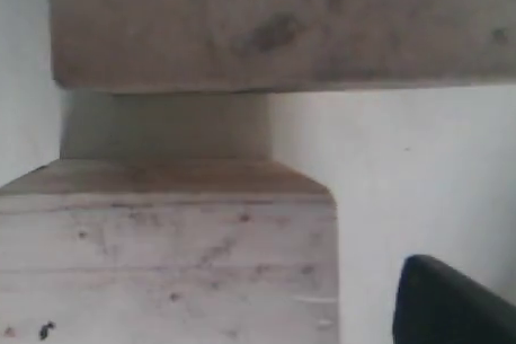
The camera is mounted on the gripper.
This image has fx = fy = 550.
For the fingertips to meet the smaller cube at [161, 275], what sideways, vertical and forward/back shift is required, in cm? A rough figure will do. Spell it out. zero centimetres to the left, two centimetres up, three centimetres back
